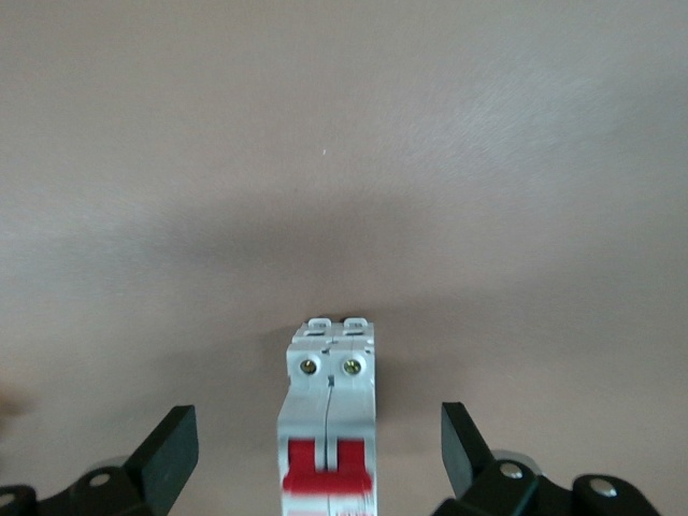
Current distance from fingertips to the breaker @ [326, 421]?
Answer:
0.3 in
